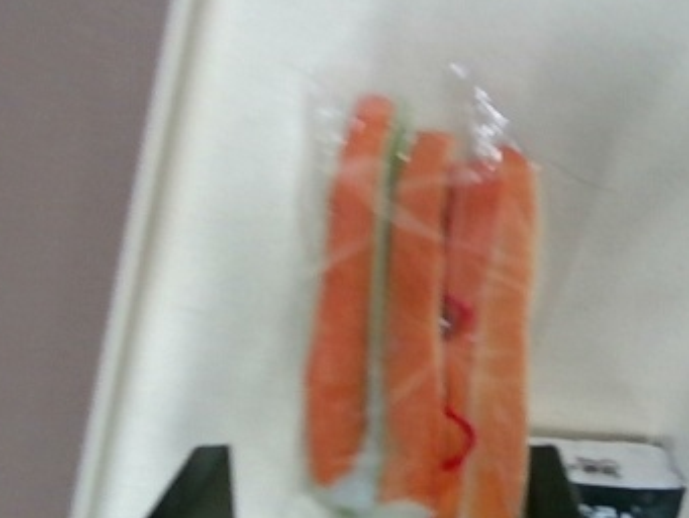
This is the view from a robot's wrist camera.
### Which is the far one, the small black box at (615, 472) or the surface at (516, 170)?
Seen from the camera, of the small black box at (615, 472) and the surface at (516, 170) the further one is the small black box at (615, 472).

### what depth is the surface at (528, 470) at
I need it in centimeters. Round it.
The distance from the camera to the surface at (528, 470) is 13 centimeters.

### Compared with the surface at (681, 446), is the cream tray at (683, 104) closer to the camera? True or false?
true

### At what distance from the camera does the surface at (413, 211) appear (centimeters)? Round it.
The distance between the lens and the surface at (413, 211) is 20 centimeters.

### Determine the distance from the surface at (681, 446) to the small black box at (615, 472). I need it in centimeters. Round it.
The small black box at (615, 472) lies at a distance from the surface at (681, 446) of about 4 centimeters.

